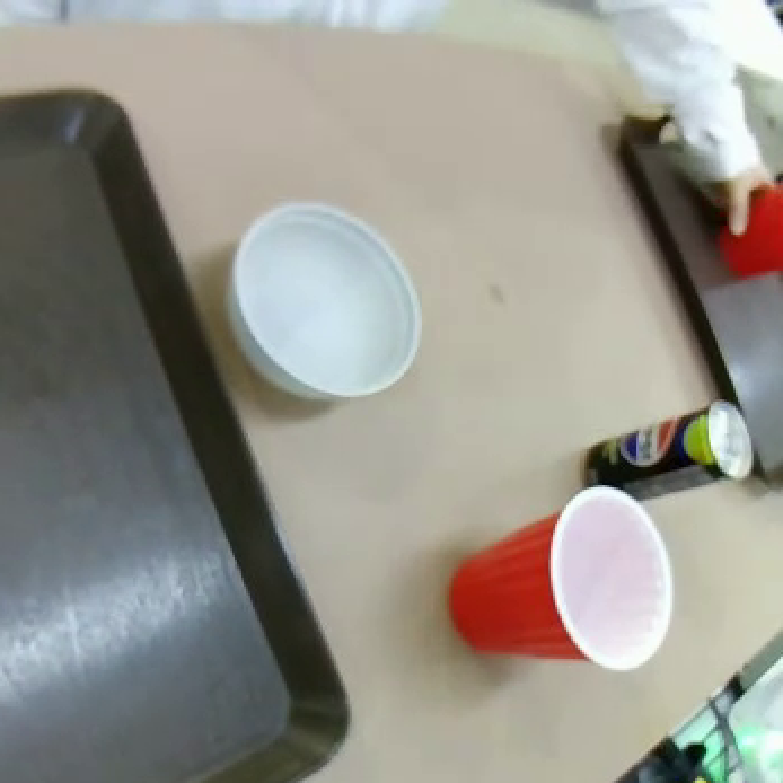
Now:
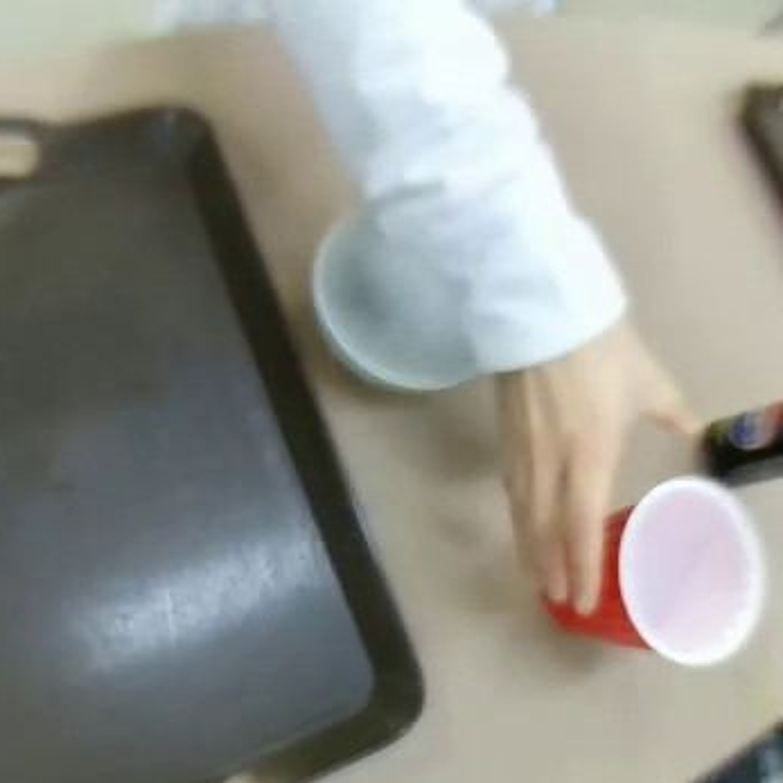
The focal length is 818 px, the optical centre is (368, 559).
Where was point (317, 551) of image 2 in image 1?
[229, 567]
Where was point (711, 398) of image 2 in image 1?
[592, 421]
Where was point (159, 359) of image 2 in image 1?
[63, 358]
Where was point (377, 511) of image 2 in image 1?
[287, 526]
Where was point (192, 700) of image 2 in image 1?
[104, 732]
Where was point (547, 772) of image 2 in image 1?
out of view
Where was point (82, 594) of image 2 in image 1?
out of view
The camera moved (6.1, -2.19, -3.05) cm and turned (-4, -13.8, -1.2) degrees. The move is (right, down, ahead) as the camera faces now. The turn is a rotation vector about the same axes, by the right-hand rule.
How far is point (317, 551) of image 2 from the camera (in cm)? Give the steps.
Match in image 1: (229, 567)
Lens distortion: small
Corrected for the turn = (229, 567) rotated by (4, 13.8, 1.2) degrees = (428, 509)
Parallax in x = 428 - 317 = 111 px
Pixels from centre = 428 - 368 = 60 px
Depth = (focal length · move right - pixels from centre · move ahead) / parallax = (818 · 6.1 - 60 · (-3.05)) / 111 = (4989.8 - (-183)) / 111 = 5172.8 / 111 = 46.6 cm
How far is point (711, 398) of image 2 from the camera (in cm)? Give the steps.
Match in image 1: (592, 421)
Lens distortion: too large to triangulate
Estimated depth ≈ 56.9 cm
